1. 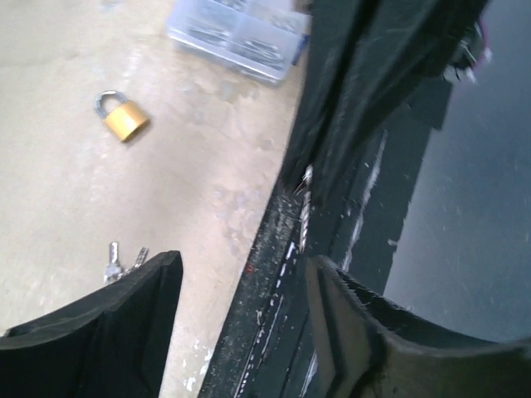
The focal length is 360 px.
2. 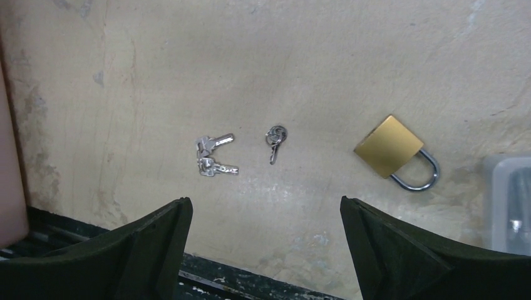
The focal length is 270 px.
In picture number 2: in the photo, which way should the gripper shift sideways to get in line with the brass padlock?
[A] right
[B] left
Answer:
A
